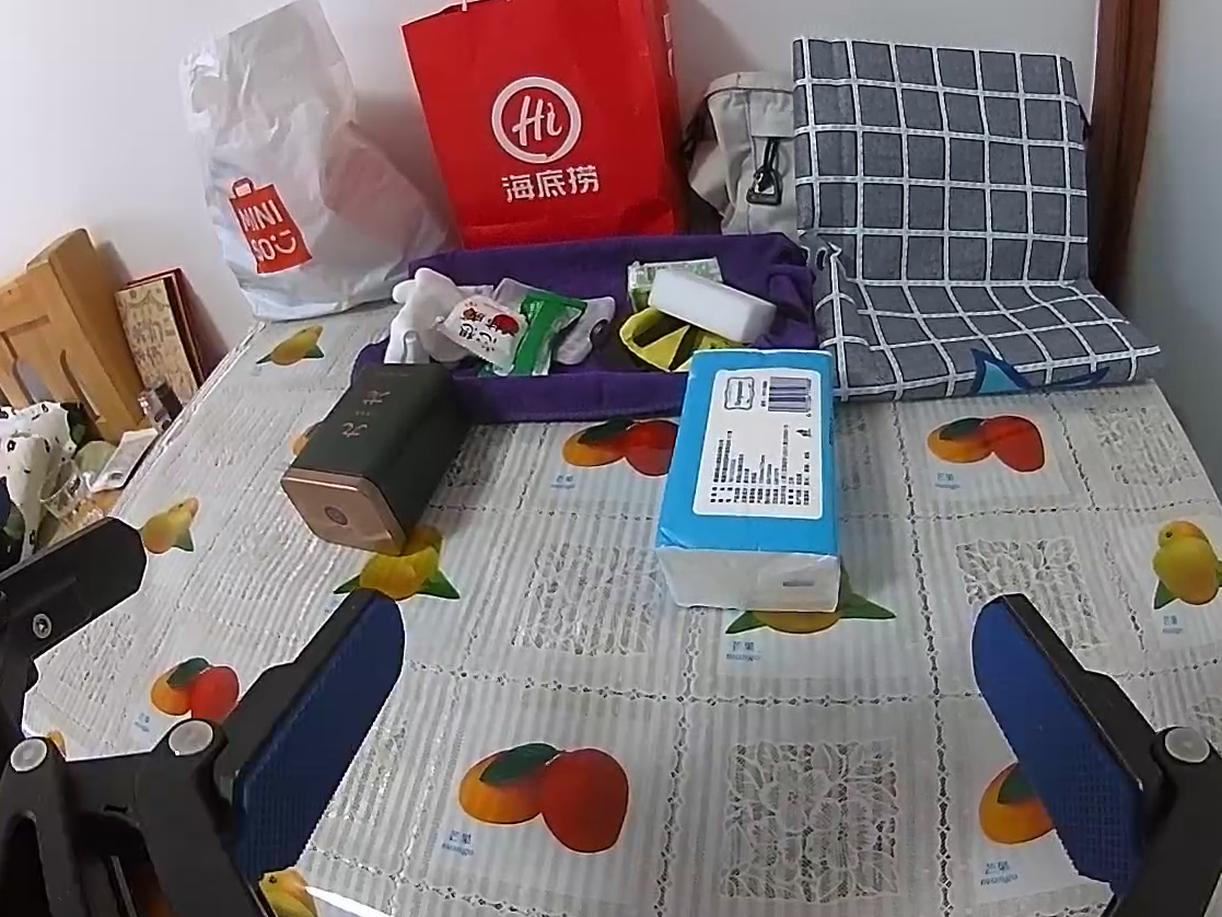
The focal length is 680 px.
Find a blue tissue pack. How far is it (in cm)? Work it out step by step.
Location: (751, 500)
Opposite edges: (665, 480), (835, 480)
Span in pixels = 835 - 665 = 170 px
Physical span ≈ 8.8 cm
Distance from the camera = focal length × physical span / span in pixels = 680 × 8.8 / 170 = 35.2 cm
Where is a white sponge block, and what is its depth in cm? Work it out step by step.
Location: (689, 298)
Opposite edges: (652, 281), (767, 328)
Span in pixels = √((767 - 652)² + (328 - 281)²) = 124 px
Physical span ≈ 9.0 cm
Distance from the camera = focal length × physical span / span in pixels = 680 × 9.0 / 124 = 49.4 cm
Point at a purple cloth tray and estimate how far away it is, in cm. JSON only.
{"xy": [763, 263], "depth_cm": 59.3}
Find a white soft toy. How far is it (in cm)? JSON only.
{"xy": [429, 298], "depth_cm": 50.8}
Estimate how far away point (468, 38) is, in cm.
52.0
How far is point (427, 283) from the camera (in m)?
0.52
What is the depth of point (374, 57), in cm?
63.5
